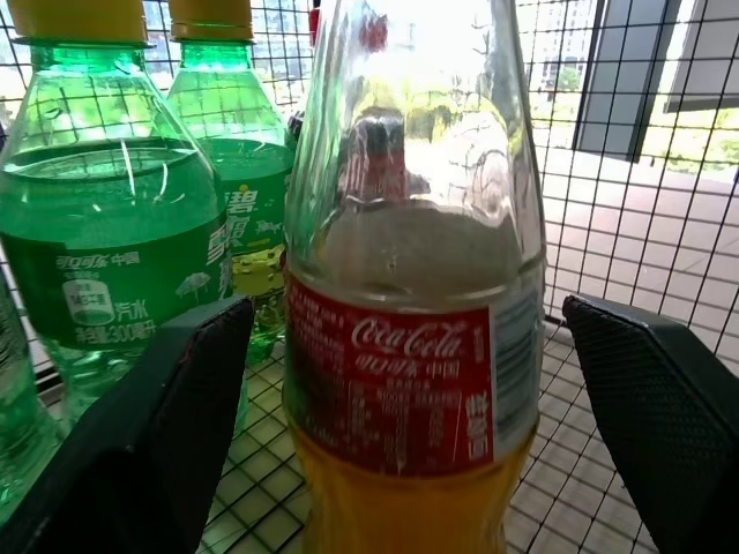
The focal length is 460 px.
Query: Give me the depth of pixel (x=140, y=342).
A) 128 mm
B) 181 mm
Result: A
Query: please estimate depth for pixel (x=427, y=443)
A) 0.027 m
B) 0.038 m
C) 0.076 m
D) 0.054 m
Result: C
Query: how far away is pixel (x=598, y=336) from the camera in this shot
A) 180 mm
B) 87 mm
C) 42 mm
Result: B
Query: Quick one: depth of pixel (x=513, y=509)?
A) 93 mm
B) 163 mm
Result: B
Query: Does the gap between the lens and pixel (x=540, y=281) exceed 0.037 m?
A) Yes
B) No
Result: A
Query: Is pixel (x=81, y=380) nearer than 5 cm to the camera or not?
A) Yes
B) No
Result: B
